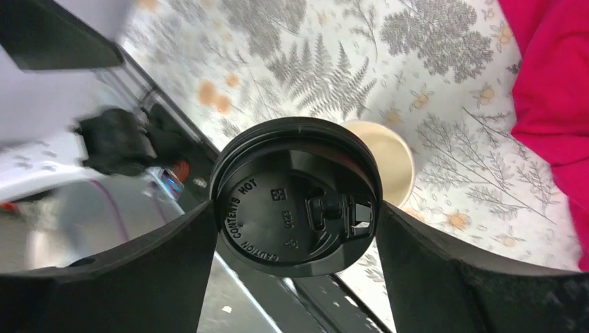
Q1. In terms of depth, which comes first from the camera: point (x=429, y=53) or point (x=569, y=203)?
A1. Point (x=569, y=203), I think.

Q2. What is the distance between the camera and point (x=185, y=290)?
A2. Around 105 millimeters.

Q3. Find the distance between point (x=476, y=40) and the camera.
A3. Somewhere near 303 millimeters.

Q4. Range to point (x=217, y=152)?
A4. Maybe 480 millimeters.

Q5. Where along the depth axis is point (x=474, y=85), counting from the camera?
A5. Its depth is about 305 millimeters.

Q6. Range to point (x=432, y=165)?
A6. 328 millimeters or so.

